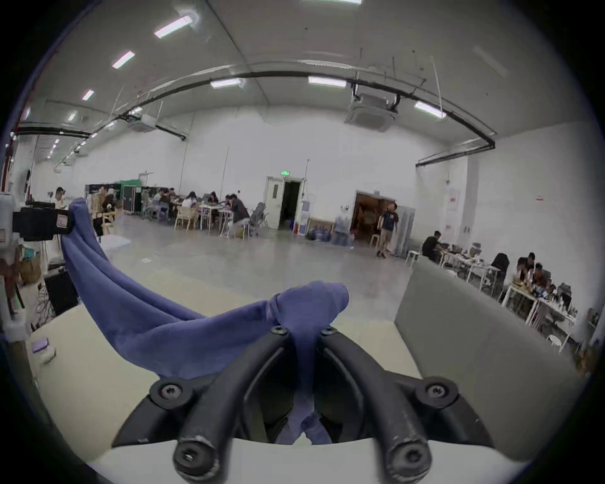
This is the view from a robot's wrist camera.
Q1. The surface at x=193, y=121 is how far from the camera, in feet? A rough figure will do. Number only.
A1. 21

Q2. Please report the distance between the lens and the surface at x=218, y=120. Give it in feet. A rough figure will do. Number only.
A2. 20

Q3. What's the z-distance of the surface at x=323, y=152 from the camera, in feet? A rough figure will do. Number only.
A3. 20

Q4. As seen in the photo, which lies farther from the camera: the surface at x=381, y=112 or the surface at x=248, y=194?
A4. surface at x=248, y=194

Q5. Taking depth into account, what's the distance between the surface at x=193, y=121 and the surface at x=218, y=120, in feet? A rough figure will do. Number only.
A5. 5

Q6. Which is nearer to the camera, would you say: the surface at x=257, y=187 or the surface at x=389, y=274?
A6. surface at x=389, y=274

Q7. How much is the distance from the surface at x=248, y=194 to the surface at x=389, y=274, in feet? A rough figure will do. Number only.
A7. 19

